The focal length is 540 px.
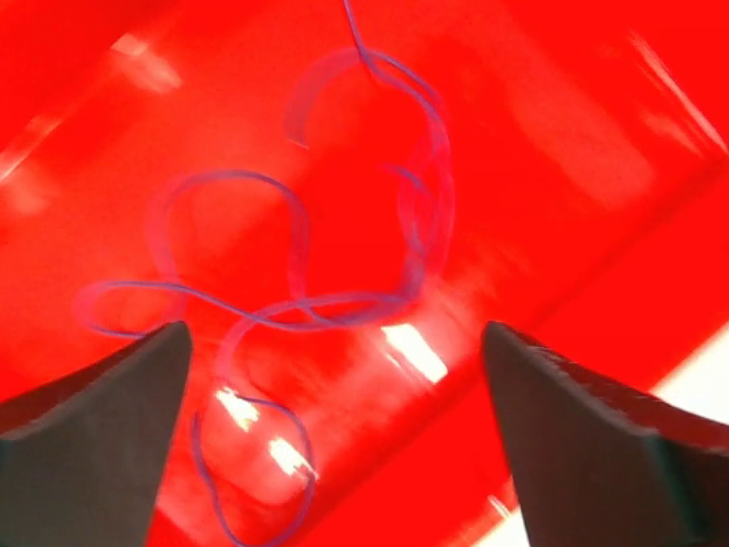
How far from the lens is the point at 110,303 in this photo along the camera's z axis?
271 mm

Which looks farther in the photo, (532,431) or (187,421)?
(187,421)

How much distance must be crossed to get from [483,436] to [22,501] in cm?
21.3

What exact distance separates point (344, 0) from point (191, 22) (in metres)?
0.081

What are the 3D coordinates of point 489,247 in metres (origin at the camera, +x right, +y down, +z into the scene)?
(0.064, -0.013, 0.280)

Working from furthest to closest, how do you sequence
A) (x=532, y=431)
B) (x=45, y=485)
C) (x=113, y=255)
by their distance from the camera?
1. (x=113, y=255)
2. (x=532, y=431)
3. (x=45, y=485)

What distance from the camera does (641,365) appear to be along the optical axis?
0.217 meters

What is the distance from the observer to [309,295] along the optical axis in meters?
0.275

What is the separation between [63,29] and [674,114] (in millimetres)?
309

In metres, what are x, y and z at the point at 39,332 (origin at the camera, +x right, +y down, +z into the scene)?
(-0.178, 0.032, 0.273)

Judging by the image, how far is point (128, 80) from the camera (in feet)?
0.874

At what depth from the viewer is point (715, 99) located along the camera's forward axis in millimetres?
265

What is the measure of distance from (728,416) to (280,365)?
250mm

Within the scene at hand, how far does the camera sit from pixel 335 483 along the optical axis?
0.278 m

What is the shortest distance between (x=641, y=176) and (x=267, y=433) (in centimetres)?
24.0

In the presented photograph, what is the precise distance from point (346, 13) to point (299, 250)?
0.417 ft

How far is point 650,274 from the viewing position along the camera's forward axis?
0.835ft

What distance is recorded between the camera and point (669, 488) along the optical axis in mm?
65

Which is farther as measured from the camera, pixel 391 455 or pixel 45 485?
pixel 391 455

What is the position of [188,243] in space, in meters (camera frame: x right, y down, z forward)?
(-0.095, -0.016, 0.272)

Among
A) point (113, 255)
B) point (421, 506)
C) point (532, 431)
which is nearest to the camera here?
point (532, 431)

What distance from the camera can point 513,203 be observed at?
279 mm

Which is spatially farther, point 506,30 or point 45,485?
point 506,30
